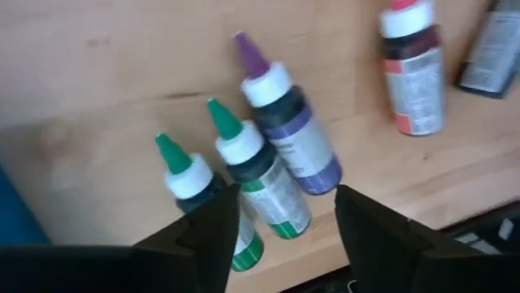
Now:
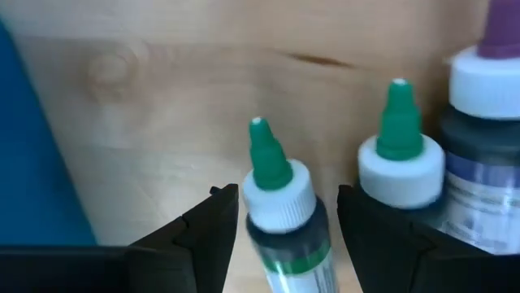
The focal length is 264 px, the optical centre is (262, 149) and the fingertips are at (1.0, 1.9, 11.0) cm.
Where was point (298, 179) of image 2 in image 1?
[196, 162]
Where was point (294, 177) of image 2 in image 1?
[193, 162]
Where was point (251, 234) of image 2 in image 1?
[176, 205]
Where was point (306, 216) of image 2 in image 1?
[207, 182]
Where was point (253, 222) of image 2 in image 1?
[176, 196]
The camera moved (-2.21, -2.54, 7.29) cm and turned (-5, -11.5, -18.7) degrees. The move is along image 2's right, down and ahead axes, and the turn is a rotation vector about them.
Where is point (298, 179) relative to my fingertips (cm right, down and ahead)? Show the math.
Match in image 1: (196, 162)
Lens distortion: small
Without the rotation = (196, 162) rotated by (5, 11.5, 18.7) degrees = (252, 126)
Parallax in y = 126 − 179 = -53 px
Pixels from centre = 126 − 149 = -23 px
Depth = (focal length × move down − pixels from centre × move ahead) ÷ parallax = (264 × (-2.54) − (-23) × 7.29) ÷ (-53) = (-670.56 − (-167.67)) ÷ (-53) = -502.89 ÷ (-53) = 9.5 cm
Right of the camera = (x − centre x) × depth ÷ focal length = (298 − 262) × 9.5 ÷ 264 = 1.3 cm
Down from the camera = (y − centre y) × depth ÷ focal length = (179 − 149) × 9.5 ÷ 264 = 1.1 cm
From the fingertips = (right, down, depth) − fingertips = (1.3, 1.1, 9.5) − (1.0, 1.9, 11.0) = (0.3, -0.8, -1.5) cm
Between the fingers? maybe
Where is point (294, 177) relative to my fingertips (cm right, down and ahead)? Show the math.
Match in image 1: (193, 162)
Lens distortion: small
Without the rotation = (193, 162) rotated by (5, 11.5, 18.7) degrees = (250, 126)
Parallax in y = 126 − 177 = -51 px
Pixels from centre = 126 − 149 = -23 px
Depth = (focal length × move down − pixels from centre × move ahead) ÷ parallax = (264 × (-2.54) − (-23) × 7.29) ÷ (-51) = (-670.56 − (-167.67)) ÷ (-51) = -502.89 ÷ (-51) = 9.9 cm
Right of the camera = (x − centre x) × depth ÷ focal length = (294 − 262) × 9.9 ÷ 264 = 1.2 cm
Down from the camera = (y − centre y) × depth ÷ focal length = (177 − 149) × 9.9 ÷ 264 = 1.1 cm
From the fingertips = (right, down, depth) − fingertips = (1.2, 1.1, 9.9) − (1.0, 1.9, 11.0) = (0.2, -0.8, -1.1) cm
Between the fingers? maybe
